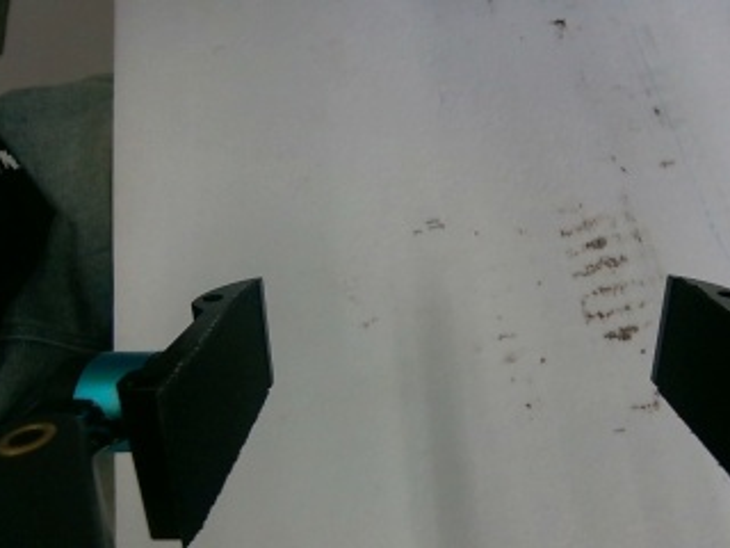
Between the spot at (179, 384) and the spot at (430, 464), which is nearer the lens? the spot at (179, 384)
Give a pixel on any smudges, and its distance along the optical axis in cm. (607, 284), 23 centimeters
